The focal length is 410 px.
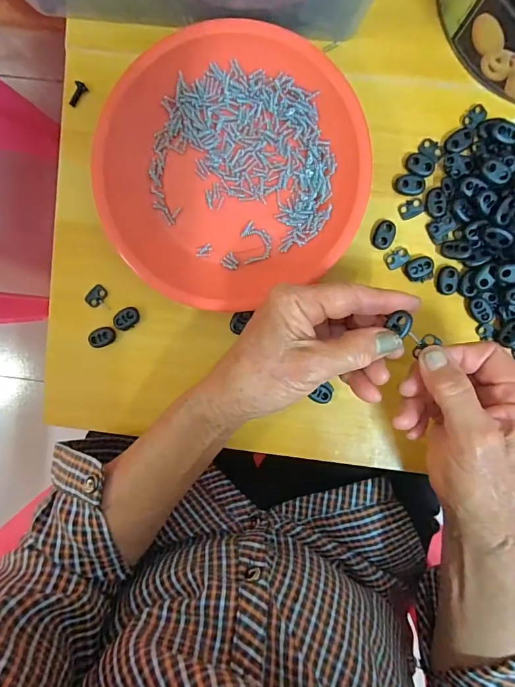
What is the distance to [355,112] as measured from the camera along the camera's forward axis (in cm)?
28.3

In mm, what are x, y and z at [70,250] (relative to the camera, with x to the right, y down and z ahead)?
(-148, -74, 323)

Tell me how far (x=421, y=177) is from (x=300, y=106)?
0.103m

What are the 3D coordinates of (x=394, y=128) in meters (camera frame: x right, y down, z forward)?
(0.106, -0.166, 0.315)

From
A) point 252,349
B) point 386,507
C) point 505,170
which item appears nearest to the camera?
point 252,349

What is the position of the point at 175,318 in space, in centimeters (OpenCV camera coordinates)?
(-6.6, -2.0, 32.8)

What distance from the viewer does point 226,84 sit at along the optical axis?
0.983 feet

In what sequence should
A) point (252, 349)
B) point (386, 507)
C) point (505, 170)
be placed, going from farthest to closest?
point (386, 507) > point (505, 170) > point (252, 349)

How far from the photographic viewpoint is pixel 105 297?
1.080 ft

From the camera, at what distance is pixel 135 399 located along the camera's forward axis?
342mm

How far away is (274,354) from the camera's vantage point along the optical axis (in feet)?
0.794

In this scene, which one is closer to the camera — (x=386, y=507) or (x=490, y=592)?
(x=490, y=592)

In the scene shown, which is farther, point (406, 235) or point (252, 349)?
point (406, 235)

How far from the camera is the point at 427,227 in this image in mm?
311

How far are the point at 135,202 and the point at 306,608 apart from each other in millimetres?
322

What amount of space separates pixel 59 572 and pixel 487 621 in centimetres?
29.2

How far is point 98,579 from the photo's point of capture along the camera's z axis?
29.8 cm

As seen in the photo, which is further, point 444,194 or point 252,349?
point 444,194

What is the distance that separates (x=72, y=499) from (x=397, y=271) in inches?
11.72

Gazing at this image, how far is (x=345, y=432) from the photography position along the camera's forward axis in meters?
0.339

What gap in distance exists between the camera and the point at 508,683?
0.887 ft

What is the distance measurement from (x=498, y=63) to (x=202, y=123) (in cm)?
20.9

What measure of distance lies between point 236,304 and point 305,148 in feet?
0.420
